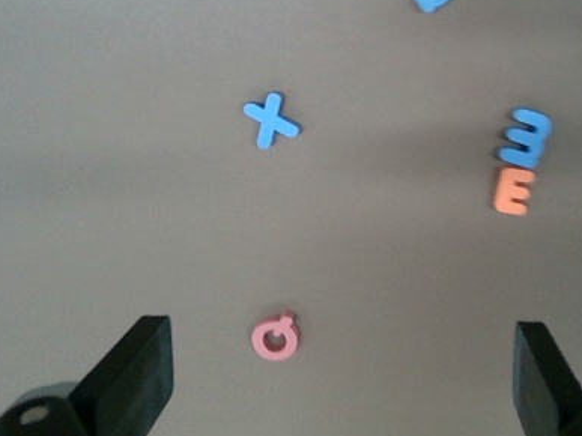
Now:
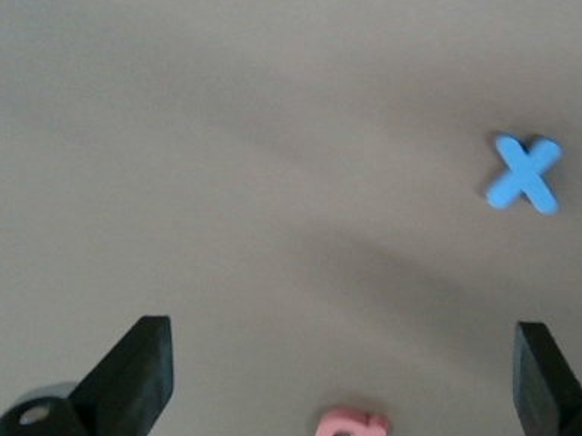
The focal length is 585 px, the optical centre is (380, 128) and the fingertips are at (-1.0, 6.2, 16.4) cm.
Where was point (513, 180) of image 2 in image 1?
[265, 127]
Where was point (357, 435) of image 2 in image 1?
[276, 329]
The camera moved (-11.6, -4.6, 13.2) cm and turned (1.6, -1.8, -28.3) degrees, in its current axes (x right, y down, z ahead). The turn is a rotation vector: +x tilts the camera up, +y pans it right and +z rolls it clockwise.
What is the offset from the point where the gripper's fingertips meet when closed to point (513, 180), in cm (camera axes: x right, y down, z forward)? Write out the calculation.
Same point in image 1: (265, 127)
Lens distortion: small
Corrected for the turn = (265, 127) rotated by (-1.6, 1.8, 28.3) degrees = (294, 93)
Disparity in x = 294 - 513 = -219 px
Pixels from centre = 294 - 380 = -86 px
Depth = (focal length * move right - pixels from centre * move ahead) / disparity = (585 * (-11.6) - (-86) * 13.2) / (-219) = (-6786 - (-1135.2)) / (-219) = -5650.8 / (-219) = 25.8 cm
Right of the camera = (x - centre x) * depth / focal length = (513 - 380) * 25.8 / 585 = 5.9 cm
Down from the camera = (y - centre y) * depth / focal length = (180 - 128) * 25.8 / 585 = 2.3 cm
Offset = (right, down, depth) - fingertips = (5.9, 2.3, 25.8) - (-1.0, 6.2, 16.4) = (6.9, -3.9, 9.4) cm
Is that point where the fingertips would close? no
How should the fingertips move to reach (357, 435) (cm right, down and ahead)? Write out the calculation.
Same point in image 1: (276, 329)
Lens distortion: small
Corrected for the turn = (276, 329) rotated by (-1.6, 1.8, 28.3) degrees = (207, 276)
Disparity in y = 276 - 435 = -159 px
Pixels from centre = 276 - 128 = 148 px
Depth = (focal length * move down - pixels from centre * move ahead) / disparity = (585 * (-4.6) - 148 * 13.2) / (-159) = (-2691 - 1953.6) / (-159) = -4644.6 / (-159) = 29.2 cm
Right of the camera ≈ -1.2 cm
Down from the camera ≈ 15.5 cm
Offset = (right, down, depth) - fingertips = (-1.2, 15.5, 29.2) - (-1.0, 6.2, 16.4) = (-0.2, 9.3, 12.8) cm
Is that point where the fingertips would close? no
